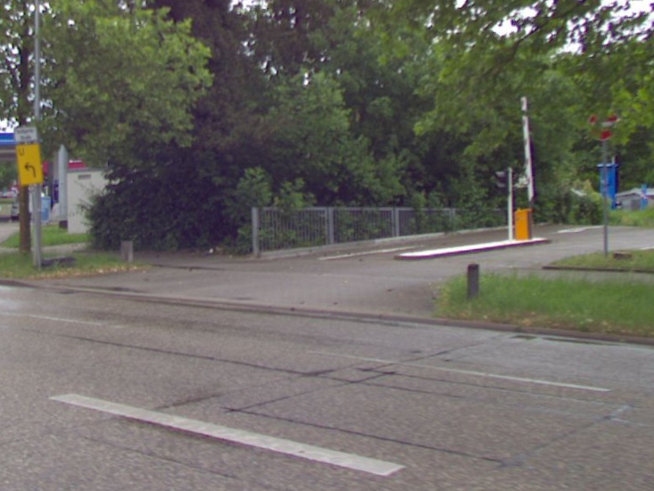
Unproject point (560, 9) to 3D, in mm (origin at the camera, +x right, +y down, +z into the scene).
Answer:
(3603, -3627, 14859)

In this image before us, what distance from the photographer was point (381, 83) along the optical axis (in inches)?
1065

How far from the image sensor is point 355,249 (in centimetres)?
2547

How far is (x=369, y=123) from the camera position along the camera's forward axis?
87.6 ft

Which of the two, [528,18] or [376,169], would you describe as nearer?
[528,18]

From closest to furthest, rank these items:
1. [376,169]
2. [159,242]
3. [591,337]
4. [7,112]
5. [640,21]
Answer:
1. [591,337]
2. [640,21]
3. [7,112]
4. [159,242]
5. [376,169]

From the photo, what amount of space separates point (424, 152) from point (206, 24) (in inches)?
369

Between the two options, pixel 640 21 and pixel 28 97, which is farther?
pixel 28 97

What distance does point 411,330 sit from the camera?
12.0 meters

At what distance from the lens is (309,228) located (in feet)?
81.0

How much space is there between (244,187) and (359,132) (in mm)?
5240

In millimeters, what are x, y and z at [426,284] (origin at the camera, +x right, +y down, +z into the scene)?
(1709, 664, 16610)

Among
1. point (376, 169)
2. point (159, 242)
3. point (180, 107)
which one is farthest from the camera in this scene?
point (376, 169)

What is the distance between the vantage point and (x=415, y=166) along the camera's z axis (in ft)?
94.0

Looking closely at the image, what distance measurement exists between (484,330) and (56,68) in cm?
1333

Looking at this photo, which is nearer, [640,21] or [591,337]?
[591,337]

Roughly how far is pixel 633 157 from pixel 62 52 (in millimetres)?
44195

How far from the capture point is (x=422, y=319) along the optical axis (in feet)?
42.9

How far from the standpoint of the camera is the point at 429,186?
3037cm

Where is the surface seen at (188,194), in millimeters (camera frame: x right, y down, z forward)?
(-3764, -1357, 24093)

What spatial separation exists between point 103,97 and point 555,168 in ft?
58.7

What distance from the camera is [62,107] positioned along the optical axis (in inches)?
784

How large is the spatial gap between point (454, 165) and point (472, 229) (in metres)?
2.11
